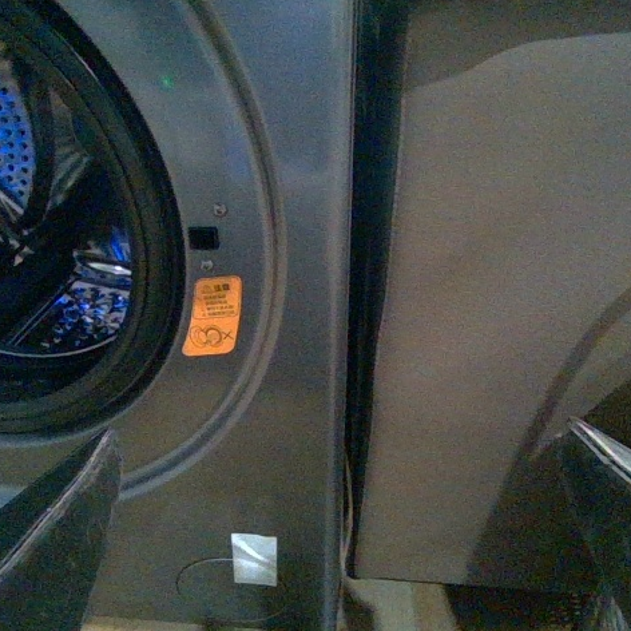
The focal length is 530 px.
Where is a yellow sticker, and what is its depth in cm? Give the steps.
Position in the image: (213, 316)
Edge pixels: (192, 312), (240, 321)
Apparent size = sqrt((240 - 192)^2 + (321 - 312)^2) = 49 px
Physical size ≈ 3.3 cm
Depth = focal length * physical size / apparent size = 530 * 3.3 / 49 = 35.7 cm
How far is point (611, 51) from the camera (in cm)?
26.9
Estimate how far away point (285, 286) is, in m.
0.34
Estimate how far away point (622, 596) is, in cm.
8.4
